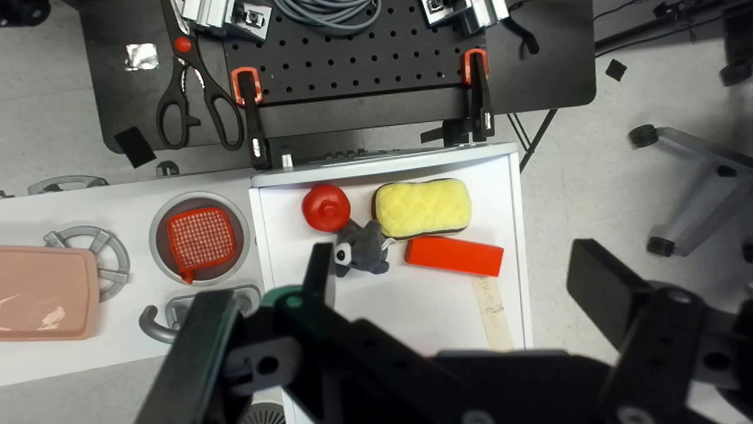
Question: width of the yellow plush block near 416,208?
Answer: Approximately 4.4cm

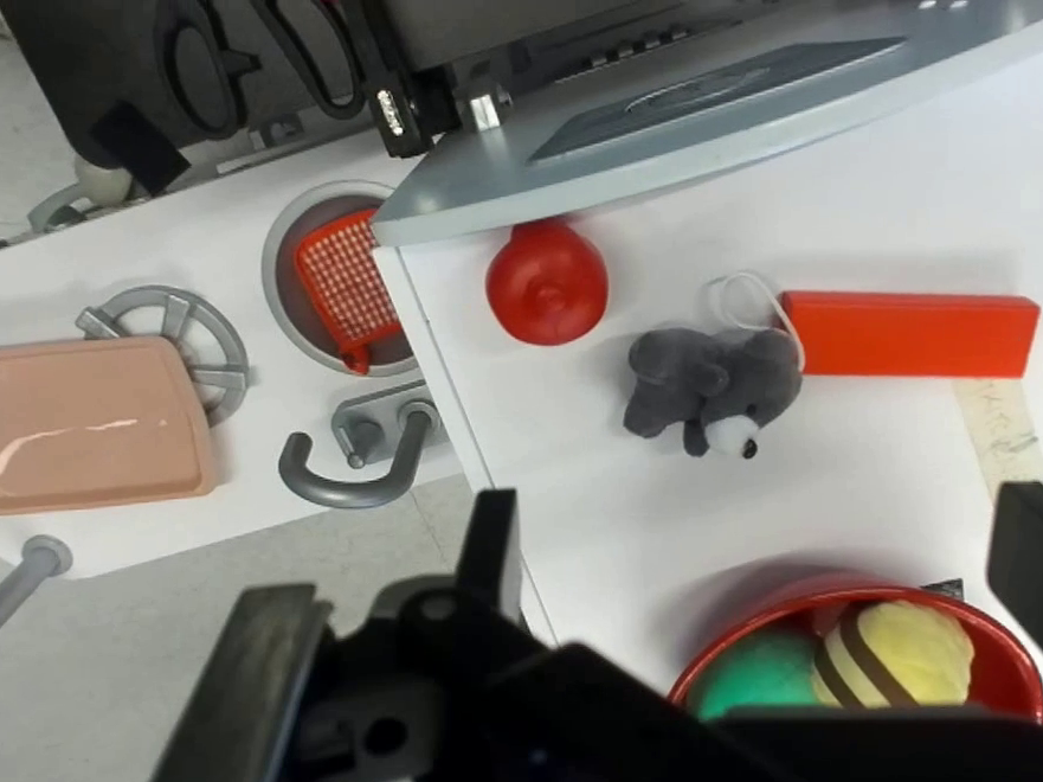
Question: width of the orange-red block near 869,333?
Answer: Approximately 3.1cm

